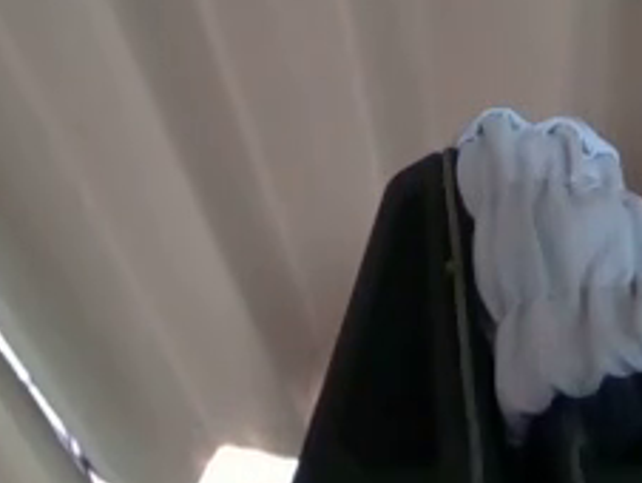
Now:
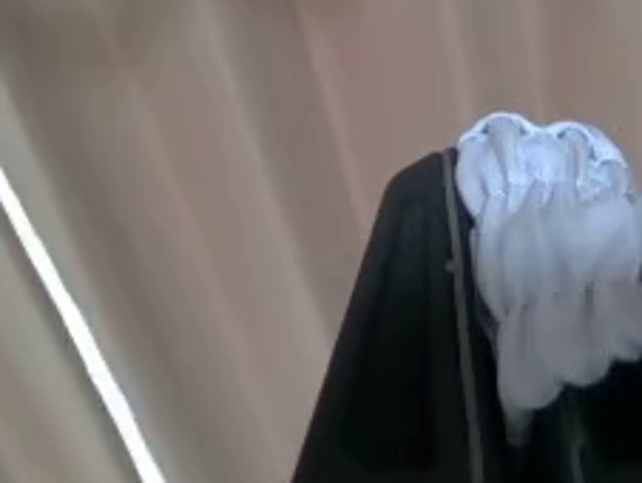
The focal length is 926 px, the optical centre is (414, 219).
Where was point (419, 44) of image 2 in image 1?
out of view
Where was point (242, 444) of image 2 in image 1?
[97, 300]
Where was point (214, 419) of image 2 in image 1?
[63, 274]
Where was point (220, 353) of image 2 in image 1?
[63, 202]
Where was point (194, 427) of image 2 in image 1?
[41, 284]
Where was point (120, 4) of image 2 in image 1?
out of view
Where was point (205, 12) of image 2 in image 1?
out of view
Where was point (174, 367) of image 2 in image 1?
[11, 219]
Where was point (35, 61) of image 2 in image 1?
out of view
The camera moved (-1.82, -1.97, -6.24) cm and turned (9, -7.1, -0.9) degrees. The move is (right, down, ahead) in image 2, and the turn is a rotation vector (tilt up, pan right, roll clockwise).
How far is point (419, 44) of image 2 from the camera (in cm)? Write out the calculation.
Same point in image 1: out of view, so can't triangulate
Estimated depth ≈ 79.4 cm
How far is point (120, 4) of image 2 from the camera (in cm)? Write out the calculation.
Same point in image 1: out of view, so can't triangulate
Estimated depth ≈ 70.5 cm
